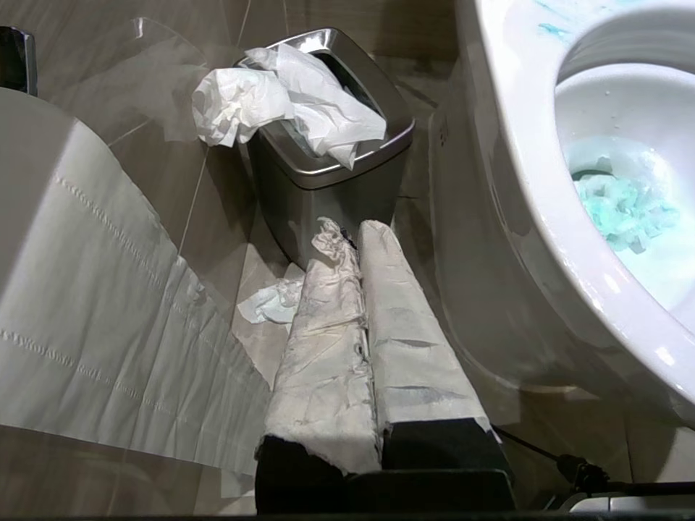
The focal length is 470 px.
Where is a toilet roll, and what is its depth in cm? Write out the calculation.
Position in the image: (34, 319)
Opposite edges: (37, 429), (93, 134)
Size in pixels = √((93 - 37)² + (429 - 134)²) = 300 px
True size ≈ 10.4 cm
Distance from the camera = focal length × true size / size in pixels = 470 × 10.4 / 300 = 16.3 cm
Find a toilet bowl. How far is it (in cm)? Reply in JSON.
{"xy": [603, 78], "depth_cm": 52.8}
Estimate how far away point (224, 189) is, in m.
0.696
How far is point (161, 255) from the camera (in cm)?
23.4
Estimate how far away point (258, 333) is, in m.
0.774
